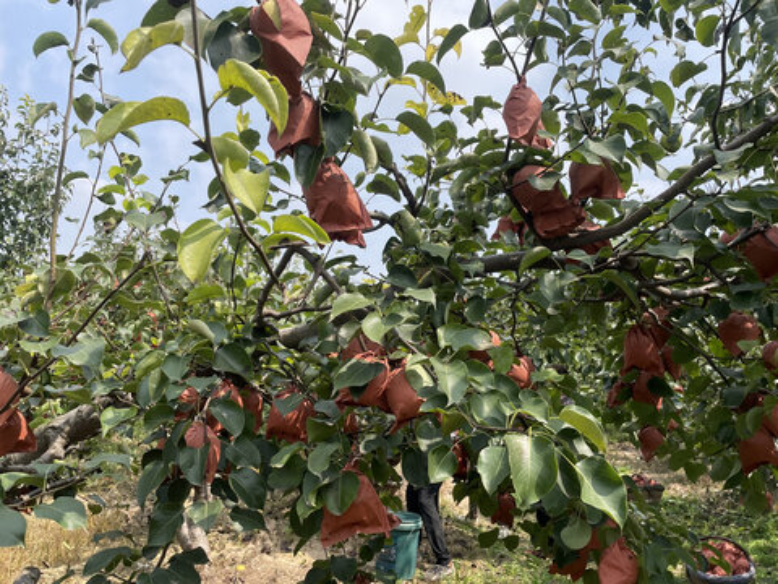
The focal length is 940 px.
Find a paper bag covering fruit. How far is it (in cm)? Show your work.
Pixel: (337, 205)
Opposite edges: (320, 167), (359, 245)
Apparent size = √((359 - 320)² + (245 - 167)²) = 87 px
Real size ≈ 14.6 cm
Depth = focal length · real size / apparent size = 940 · 14.6 / 87 = 157.7 cm
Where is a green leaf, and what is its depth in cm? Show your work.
Pixel: (140, 115)
Opposite edges: (96, 127), (185, 106)
Apparent size = √((185 - 96)² + (127 - 106)²) = 91 px
Real size ≈ 11.0 cm
Depth = focal length · real size / apparent size = 940 · 11.0 / 91 = 113.6 cm
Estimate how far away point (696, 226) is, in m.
1.85
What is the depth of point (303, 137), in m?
1.49
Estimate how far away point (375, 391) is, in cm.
157.0
